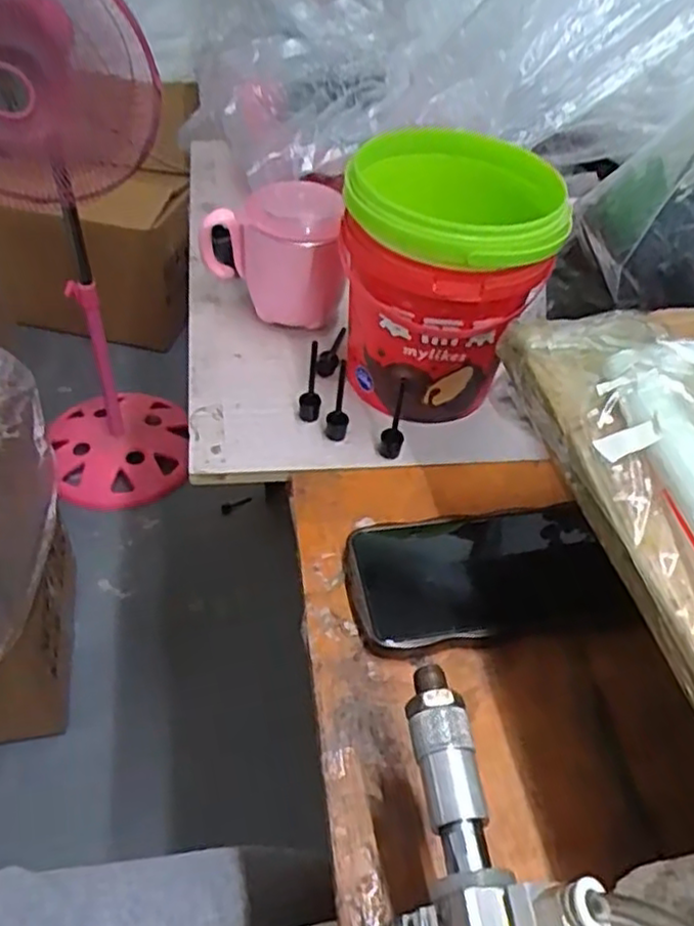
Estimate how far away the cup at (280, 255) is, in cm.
53.3
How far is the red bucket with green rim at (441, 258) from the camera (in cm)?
47.5
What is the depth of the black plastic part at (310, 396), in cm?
47.0
